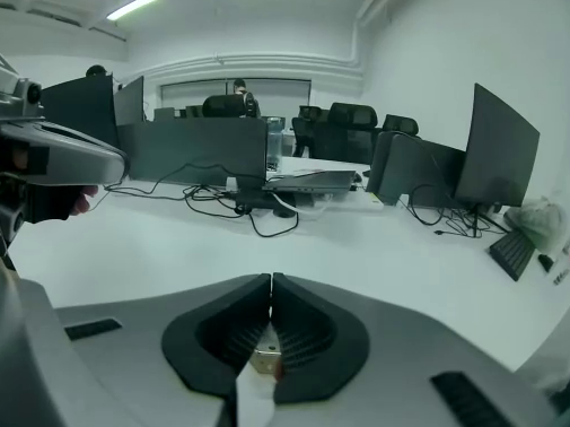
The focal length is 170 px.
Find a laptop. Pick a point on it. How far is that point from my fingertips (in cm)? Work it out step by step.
Where the fingertips would meet: at (268, 270), depth ≈ 10.7 cm
Laptop: at (341, 185), depth ≈ 43.5 cm
Forward = object depth − fingertip depth = 43.5 − 10.7 = 32.8 cm
Right of the fingertips ≈ 17.3 cm
Down from the fingertips ≈ -6.6 cm
Straight-line distance = √(forward² + right² + down²) = √(32.8² + 17.3² + (-6.6)²) = 37.7 cm
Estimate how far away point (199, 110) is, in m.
3.161
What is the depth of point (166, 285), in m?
0.251
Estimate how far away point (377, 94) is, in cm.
231.1
